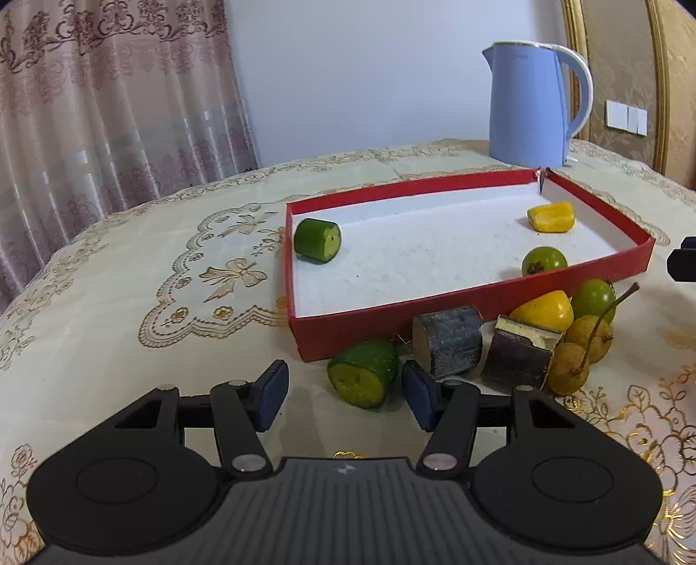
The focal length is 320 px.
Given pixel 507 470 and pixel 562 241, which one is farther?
pixel 562 241

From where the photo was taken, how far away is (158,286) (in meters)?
0.292

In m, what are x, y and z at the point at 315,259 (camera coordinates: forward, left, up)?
(0.273, 0.025, 0.025)

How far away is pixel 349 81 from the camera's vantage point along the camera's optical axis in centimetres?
103.6

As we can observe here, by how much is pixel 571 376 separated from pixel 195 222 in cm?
46.8

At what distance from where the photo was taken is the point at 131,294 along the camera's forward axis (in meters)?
0.287

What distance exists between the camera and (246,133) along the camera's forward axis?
4.031 feet

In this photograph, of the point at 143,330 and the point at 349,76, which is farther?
the point at 349,76

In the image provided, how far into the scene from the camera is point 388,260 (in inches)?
10.44

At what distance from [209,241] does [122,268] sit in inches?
5.10

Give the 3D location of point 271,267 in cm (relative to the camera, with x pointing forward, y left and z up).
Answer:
(28.7, 6.6, 2.0)

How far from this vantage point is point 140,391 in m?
0.179

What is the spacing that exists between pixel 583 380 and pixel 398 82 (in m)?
1.187

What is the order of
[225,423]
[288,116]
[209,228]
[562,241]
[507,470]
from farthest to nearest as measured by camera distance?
[288,116], [209,228], [562,241], [225,423], [507,470]

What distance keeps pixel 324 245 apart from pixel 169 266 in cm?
19.0

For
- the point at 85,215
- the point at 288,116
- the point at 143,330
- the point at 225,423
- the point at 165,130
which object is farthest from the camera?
the point at 288,116

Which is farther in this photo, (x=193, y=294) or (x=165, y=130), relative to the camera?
(x=165, y=130)

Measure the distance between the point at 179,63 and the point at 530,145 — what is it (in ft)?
3.805

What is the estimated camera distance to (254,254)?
311 millimetres

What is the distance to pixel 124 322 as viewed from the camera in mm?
248

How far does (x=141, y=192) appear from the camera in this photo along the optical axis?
0.841m

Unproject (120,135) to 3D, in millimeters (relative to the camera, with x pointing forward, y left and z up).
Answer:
(720, 672, 460)

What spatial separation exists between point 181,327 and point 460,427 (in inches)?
8.81
